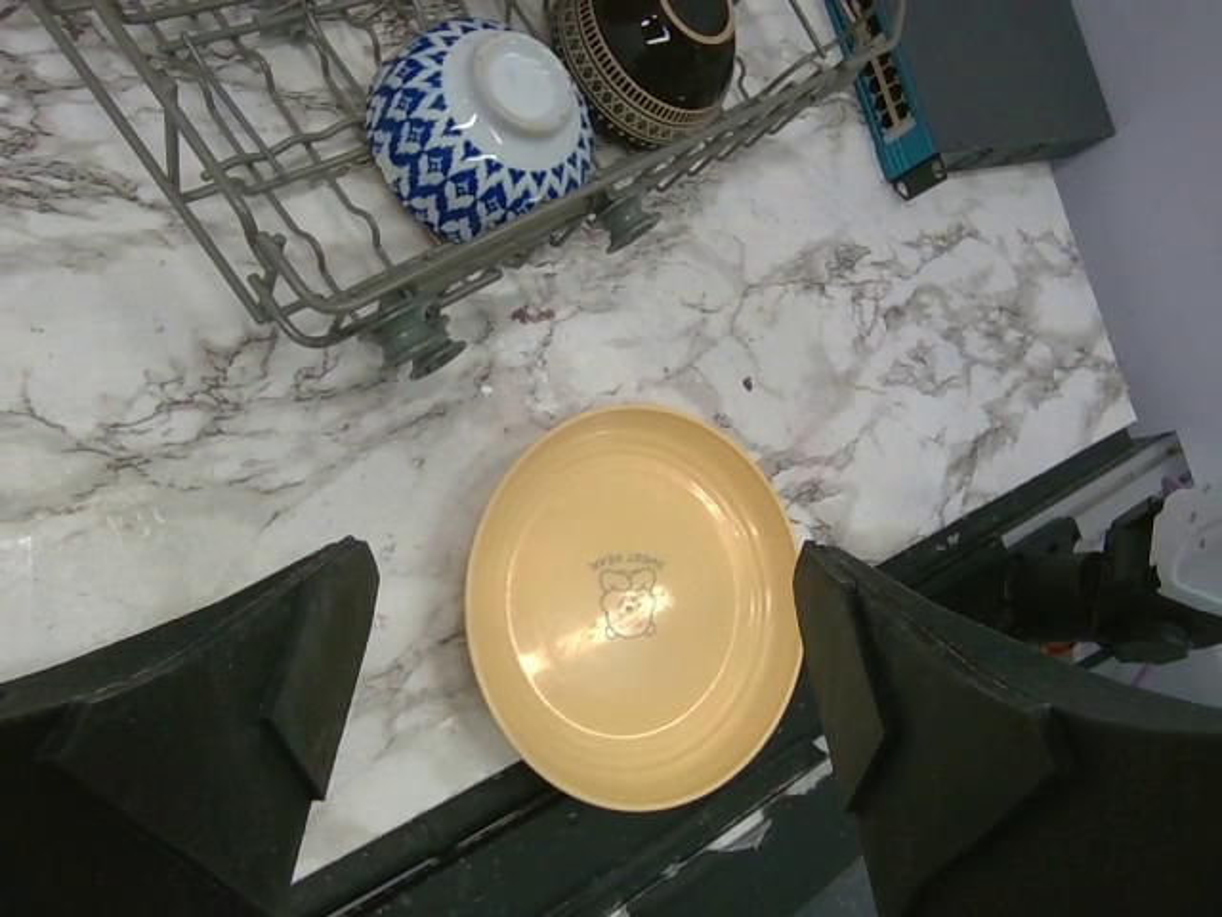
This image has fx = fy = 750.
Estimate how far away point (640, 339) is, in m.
0.43
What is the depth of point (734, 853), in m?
0.40
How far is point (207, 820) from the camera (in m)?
0.09
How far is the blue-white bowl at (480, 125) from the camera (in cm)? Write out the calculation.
True size ≈ 9.8 cm
Edge pixels: (381, 167), (569, 78)
Apparent size = √((569 − 381)² + (167 − 78)²) = 208 px
Depth = focal length × true size ÷ apparent size = 750 × 9.8 ÷ 208 = 35.3 cm
